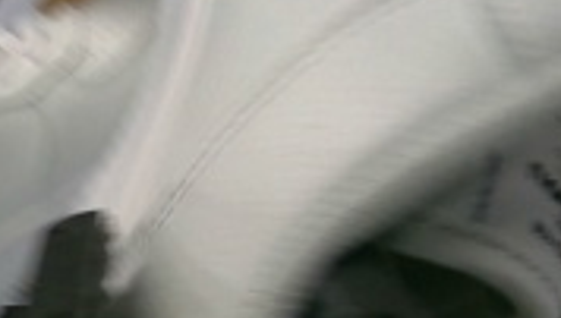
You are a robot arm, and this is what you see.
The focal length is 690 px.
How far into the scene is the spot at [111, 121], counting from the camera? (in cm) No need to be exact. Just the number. 25
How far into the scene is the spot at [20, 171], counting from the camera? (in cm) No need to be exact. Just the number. 25
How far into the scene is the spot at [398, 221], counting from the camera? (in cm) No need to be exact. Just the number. 8
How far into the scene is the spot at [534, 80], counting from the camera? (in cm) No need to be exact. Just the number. 8
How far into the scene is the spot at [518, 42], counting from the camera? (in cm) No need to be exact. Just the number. 8
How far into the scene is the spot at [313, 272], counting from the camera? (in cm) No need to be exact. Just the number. 8
